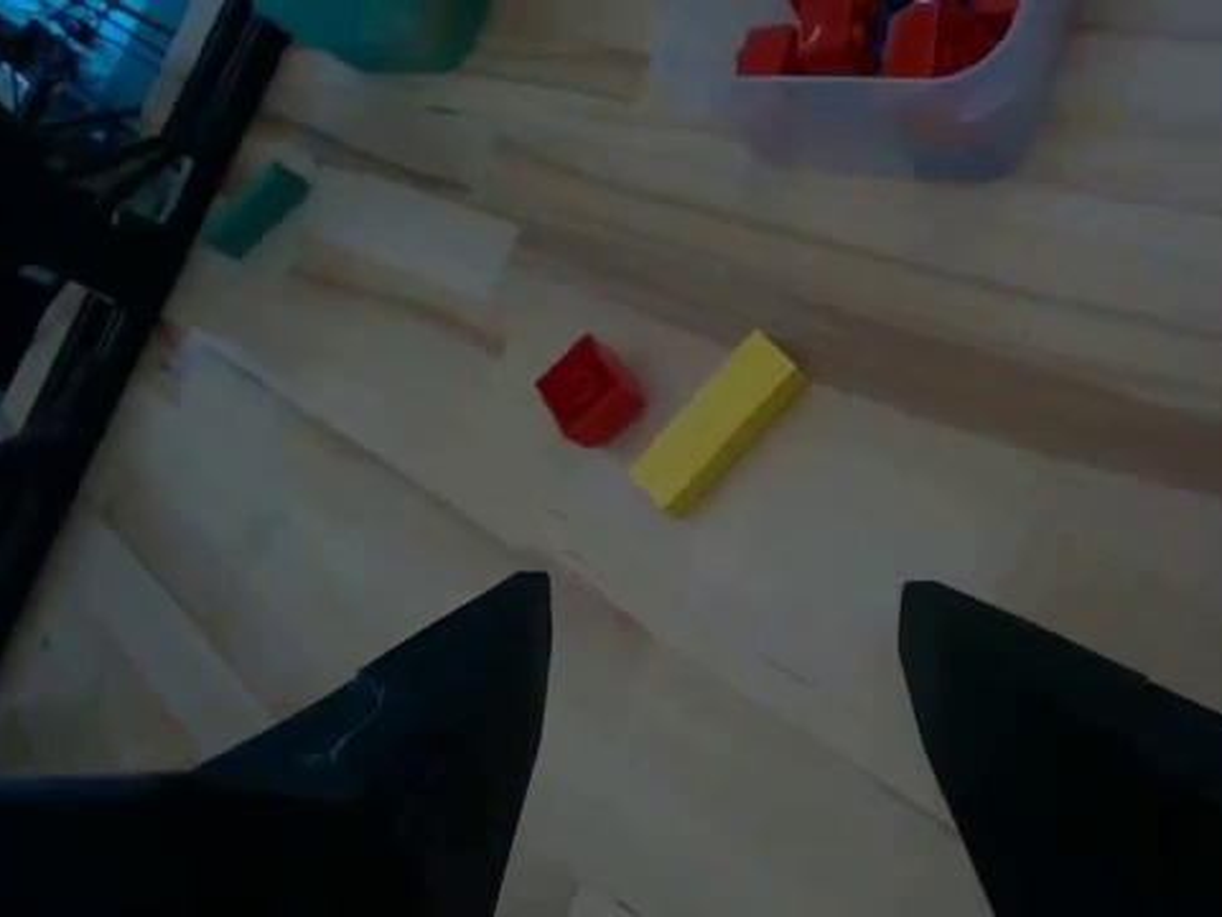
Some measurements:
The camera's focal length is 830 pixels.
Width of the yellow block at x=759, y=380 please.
Roughly 2.8 cm

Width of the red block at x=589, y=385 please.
Roughly 3.9 cm

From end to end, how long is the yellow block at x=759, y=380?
Roughly 7.1 cm

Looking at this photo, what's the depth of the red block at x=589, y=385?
Roughly 33.2 cm

